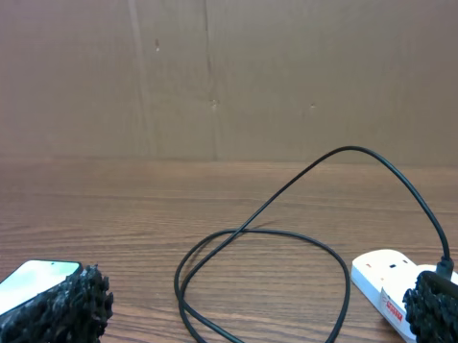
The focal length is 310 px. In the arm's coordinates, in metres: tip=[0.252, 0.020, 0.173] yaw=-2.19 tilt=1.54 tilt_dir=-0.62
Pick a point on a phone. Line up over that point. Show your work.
Phone: at (37, 275)
Spot straight below the gripper: below the picture
Gap right in the picture: about -0.259 m
Gap up in the picture: about 0.189 m
Picture right, in the arm's axes = (cos(yaw), sin(yaw)) = (cos(-2.19), sin(-2.19)) = (-0.580, -0.814)
Picture up, in the arm's axes = (-sin(yaw), cos(yaw)) = (0.814, -0.580)
Move = gap right * picture right + gap up * picture up = -0.259 * (-0.580, -0.814) + 0.189 * (0.814, -0.580) = (0.304, 0.101) m
Target = tip + move = (0.252, 0.020) + (0.304, 0.101) = (0.556, 0.121) m
Distance to move = sqrt(0.304^2 + 0.101^2) = 0.320 m
Lined up already (within 0.02 m)? 0.320 >= 0.02, so no
